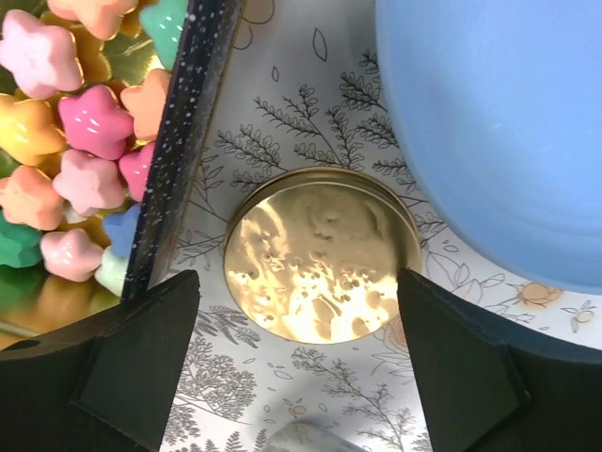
Question: Find the distance between the gold lid at (322, 257) and the camera. Give it in millimetres. Roughly is fine. Use a full sentence.
Answer: The camera depth at the gold lid at (322, 257) is 140 mm.

